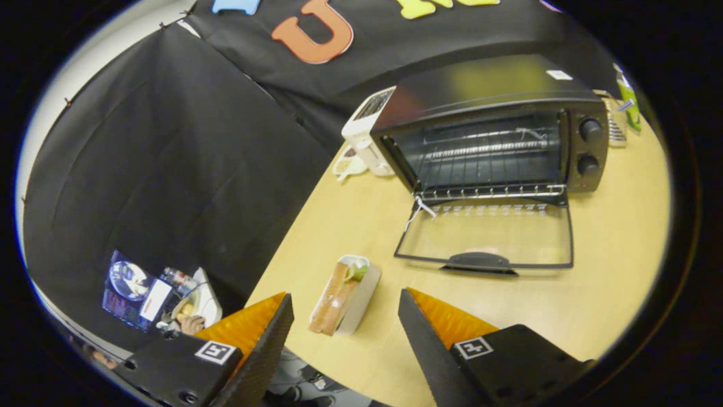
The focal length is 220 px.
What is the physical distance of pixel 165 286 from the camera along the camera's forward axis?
1.814ft

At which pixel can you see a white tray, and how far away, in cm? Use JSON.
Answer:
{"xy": [361, 300], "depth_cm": 32.7}

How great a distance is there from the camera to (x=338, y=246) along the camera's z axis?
480 mm

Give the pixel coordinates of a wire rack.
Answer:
[490, 156]

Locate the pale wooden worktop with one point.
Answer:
(585, 300)

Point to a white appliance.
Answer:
(366, 136)

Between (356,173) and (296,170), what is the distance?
0.469 metres

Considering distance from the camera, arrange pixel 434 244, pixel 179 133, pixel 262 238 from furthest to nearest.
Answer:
pixel 262 238 > pixel 179 133 > pixel 434 244

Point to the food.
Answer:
(333,297)

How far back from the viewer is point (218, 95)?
72.0 centimetres

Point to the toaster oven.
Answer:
(490, 128)

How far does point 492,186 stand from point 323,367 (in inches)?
18.03

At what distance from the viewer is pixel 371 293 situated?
0.352 meters

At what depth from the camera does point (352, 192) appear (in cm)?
58.3

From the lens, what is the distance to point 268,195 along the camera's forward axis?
3.104ft

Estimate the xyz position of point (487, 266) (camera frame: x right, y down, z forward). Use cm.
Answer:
(16.0, 8.8, 24.0)

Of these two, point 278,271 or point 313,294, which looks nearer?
point 313,294

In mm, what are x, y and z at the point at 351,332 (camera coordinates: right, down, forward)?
(-13, 242, 311)

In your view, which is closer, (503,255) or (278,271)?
(503,255)

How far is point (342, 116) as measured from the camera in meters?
0.818

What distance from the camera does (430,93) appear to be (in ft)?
1.060

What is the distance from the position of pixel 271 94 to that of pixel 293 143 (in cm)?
28.4

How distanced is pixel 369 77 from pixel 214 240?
3.225 ft
